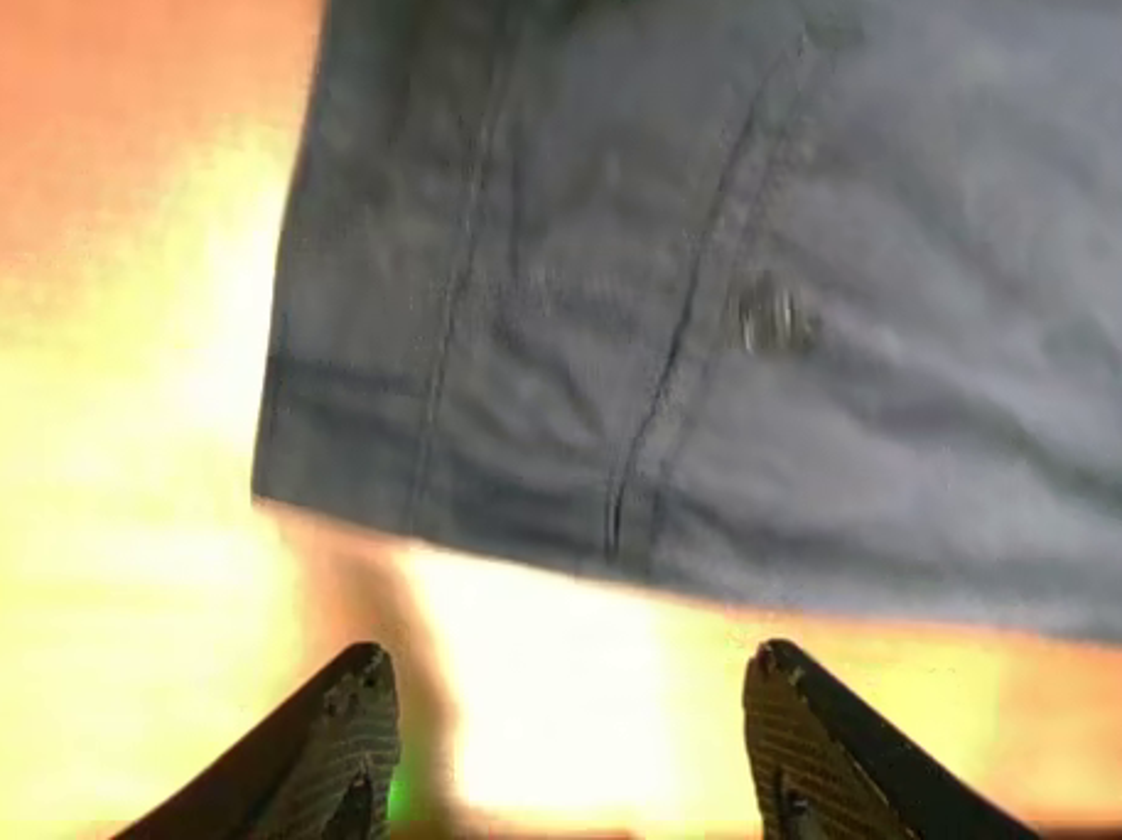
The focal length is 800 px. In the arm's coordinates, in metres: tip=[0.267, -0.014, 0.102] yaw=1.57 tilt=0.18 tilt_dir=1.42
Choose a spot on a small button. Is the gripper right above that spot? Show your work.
Small button: pixel (777, 320)
Spot straight below the gripper: (485, 320)
Error right in the picture ~ 0.076 m
Error up in the picture ~ -0.005 m
Picture right, in the arm's axes = (cos(yaw), sin(yaw)) = (cos(1.57), sin(1.57)) = (0.001, 1.000)
Picture up, in the arm's axes = (-sin(yaw), cos(yaw)) = (-1.000, 0.001)
Move = error right * picture right + error up * picture up = 0.076 * (0.001, 1.000) + (-0.005) * (-1.000, 0.001) = (0.005, 0.076) m
Goal = tip + move = (0.267, -0.014) + (0.005, 0.076) = (0.272, 0.062) m
Length of the move = sqrt(0.005**2 + 0.076**2) = 0.076 m
Lined up (within 0.02 m)? 0.076 >= 0.02, so no
